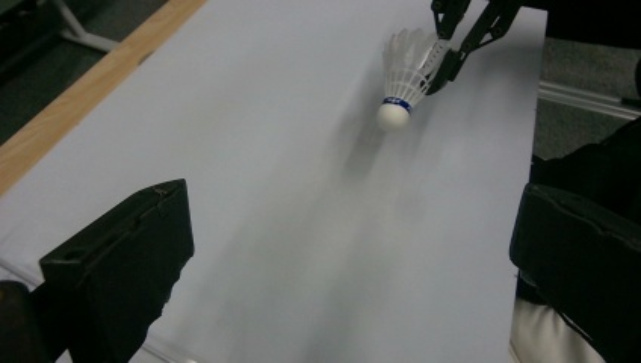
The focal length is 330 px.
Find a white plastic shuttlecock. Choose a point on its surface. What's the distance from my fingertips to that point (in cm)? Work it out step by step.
Where the fingertips would meet: pixel (348, 203), depth ≈ 11.4 cm
White plastic shuttlecock: pixel (414, 52), depth ≈ 27.3 cm
Ahead = object depth - fingertip depth = 27.3 - 11.4 = 15.9 cm
Right of the fingertips ≈ 6.9 cm
Down from the fingertips ≈ -11.6 cm
Total distance = sqrt(ahead^2 + right^2 + down^2) = sqrt(15.9^2 + 6.9^2 + (-11.6)^2) = 20.9 cm
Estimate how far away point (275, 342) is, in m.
0.254
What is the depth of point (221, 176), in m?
0.340
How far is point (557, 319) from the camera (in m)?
0.274
